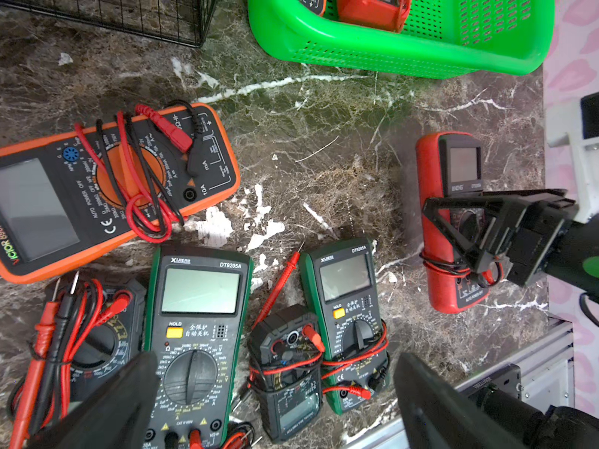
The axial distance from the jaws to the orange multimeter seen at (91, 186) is 0.10 meters.
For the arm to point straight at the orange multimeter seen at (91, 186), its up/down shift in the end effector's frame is 0.03 meters up.
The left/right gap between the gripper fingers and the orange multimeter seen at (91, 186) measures 0.12 meters left.
